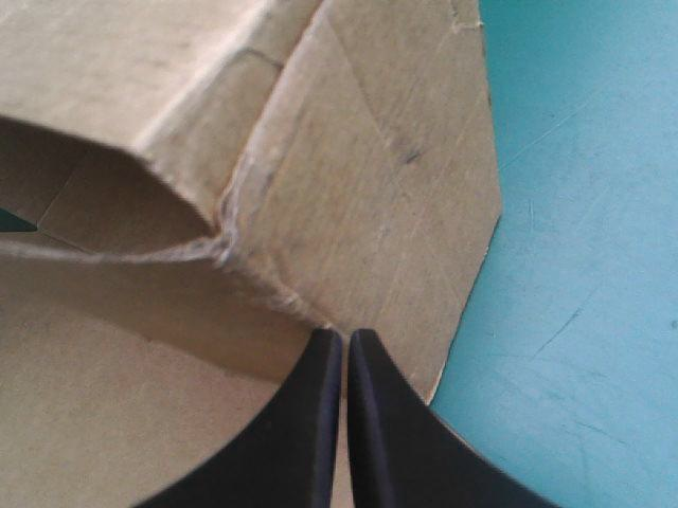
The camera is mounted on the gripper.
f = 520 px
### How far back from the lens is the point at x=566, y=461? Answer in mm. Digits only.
207

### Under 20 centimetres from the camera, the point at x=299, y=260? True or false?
True.

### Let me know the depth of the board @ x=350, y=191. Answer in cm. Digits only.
11.8

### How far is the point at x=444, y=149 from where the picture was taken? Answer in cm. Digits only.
16.0

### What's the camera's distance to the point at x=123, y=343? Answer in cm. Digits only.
29.6

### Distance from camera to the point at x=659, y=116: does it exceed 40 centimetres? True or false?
False.

